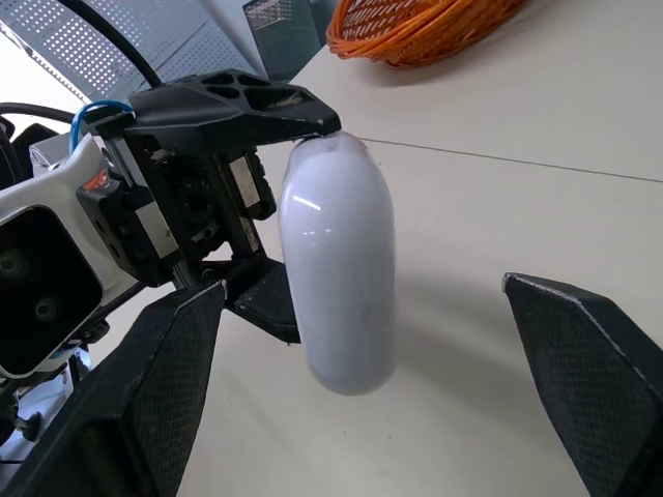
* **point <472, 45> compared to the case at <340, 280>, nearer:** The case at <340, 280>.
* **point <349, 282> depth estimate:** 0.086m.
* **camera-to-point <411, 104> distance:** 0.428m.
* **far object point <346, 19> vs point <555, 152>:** Point <346, 19>.
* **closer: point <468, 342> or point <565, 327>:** Point <565, 327>.
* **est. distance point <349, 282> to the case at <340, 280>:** 0.002m.
